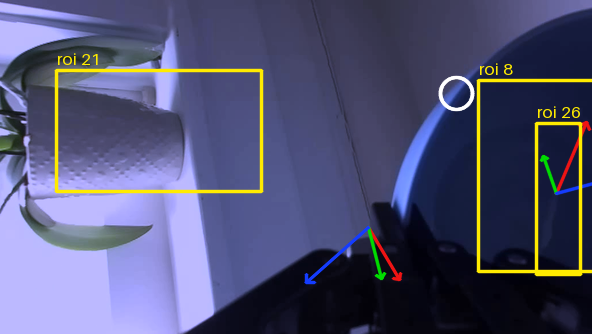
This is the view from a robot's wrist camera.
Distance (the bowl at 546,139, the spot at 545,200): 2.7 centimeters
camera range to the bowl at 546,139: 17.2 centimeters
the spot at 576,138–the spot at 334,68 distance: 31.3 centimeters
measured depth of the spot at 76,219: 36.7 centimeters
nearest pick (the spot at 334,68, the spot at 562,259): The spot at 562,259
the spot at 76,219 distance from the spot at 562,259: 35.8 centimeters
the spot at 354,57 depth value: 48.0 centimeters
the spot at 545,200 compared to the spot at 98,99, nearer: The spot at 545,200
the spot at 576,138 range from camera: 17.0 centimeters
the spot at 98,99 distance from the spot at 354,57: 27.4 centimeters
